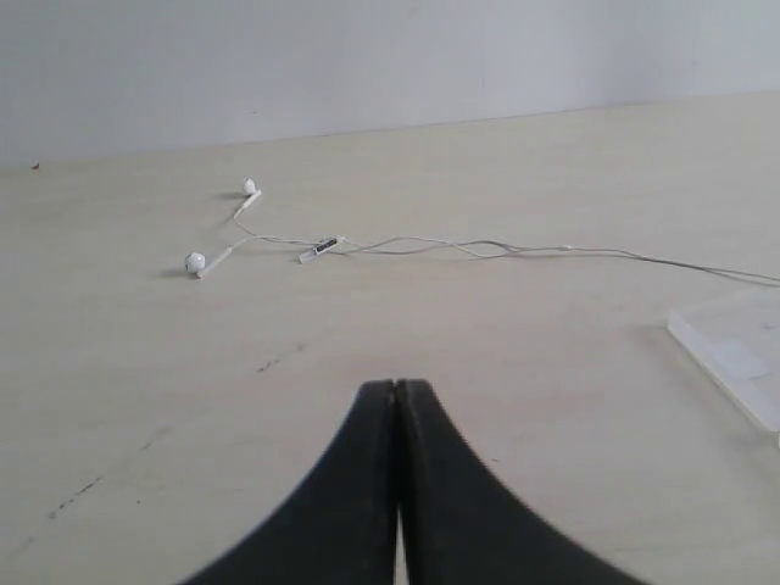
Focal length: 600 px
[request] does the gripper need to shift right to line up with the earbuds at pixel (196,262)
Answer yes or no.
[reply] no
[request] How far is the remote at pixel (322,246) from the end effector fingertips? Answer in inches. Digits only.
[reply] 14.7
[request] Along the gripper's forward direction, how far do the fingertips have left to the earbuds at pixel (196,262)? Answer in inches. Digits only.
[reply] 13.1
